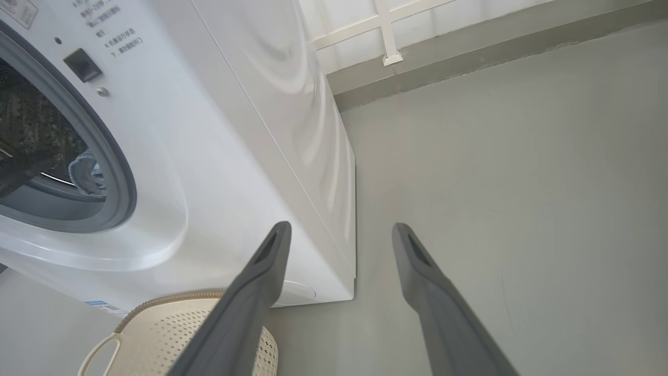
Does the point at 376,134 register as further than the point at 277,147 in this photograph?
Yes

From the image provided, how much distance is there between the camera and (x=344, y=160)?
0.571m

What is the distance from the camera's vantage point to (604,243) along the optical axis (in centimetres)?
36.5

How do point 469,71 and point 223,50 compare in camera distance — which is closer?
point 223,50

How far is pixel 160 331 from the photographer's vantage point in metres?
0.468

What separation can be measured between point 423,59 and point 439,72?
0.243 feet

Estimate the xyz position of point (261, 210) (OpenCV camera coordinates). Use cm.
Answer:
(-7.8, 2.4, 28.0)

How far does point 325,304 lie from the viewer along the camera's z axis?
46.4cm

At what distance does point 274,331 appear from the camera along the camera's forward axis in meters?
0.463

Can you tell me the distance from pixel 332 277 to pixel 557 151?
51.3 cm

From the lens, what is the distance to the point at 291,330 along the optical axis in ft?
1.486

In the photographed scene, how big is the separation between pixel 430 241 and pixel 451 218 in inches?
2.52

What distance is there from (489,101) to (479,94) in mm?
51

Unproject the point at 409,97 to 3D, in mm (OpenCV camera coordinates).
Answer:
(255, -302, 860)

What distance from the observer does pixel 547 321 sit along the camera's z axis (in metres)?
0.331

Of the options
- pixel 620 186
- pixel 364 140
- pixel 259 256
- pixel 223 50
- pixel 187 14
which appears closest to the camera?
pixel 259 256

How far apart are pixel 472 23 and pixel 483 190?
2.517ft

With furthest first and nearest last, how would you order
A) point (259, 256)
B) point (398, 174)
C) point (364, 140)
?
point (364, 140) > point (398, 174) > point (259, 256)

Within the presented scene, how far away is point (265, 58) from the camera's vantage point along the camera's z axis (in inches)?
11.49

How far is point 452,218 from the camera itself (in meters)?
0.492

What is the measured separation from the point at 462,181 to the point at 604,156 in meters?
0.251

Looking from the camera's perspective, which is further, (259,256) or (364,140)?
(364,140)

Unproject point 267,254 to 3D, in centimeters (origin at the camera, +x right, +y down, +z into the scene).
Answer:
(-2.3, 2.2, 8.8)
